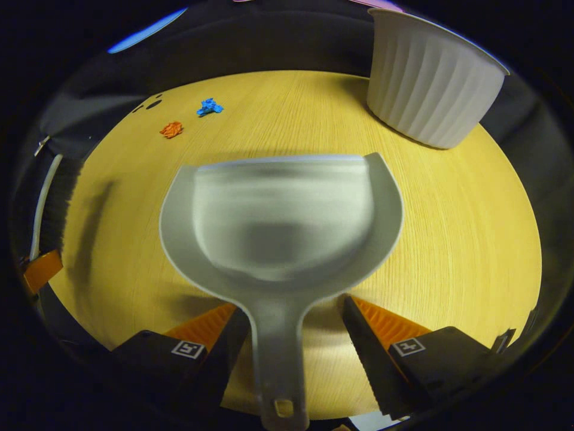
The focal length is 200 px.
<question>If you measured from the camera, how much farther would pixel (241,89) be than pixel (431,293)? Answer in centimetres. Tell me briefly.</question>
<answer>17.8 cm.</answer>
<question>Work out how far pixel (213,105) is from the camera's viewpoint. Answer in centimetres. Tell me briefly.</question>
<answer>The camera is 25.5 cm from pixel (213,105).</answer>
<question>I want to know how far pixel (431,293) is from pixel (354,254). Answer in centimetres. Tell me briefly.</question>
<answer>It's about 9.7 cm.</answer>
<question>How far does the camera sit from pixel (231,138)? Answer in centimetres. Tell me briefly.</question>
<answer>It's roughly 22.9 cm from the lens.</answer>
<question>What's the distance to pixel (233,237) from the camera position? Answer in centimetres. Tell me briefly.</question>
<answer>Approximately 16.6 cm.</answer>
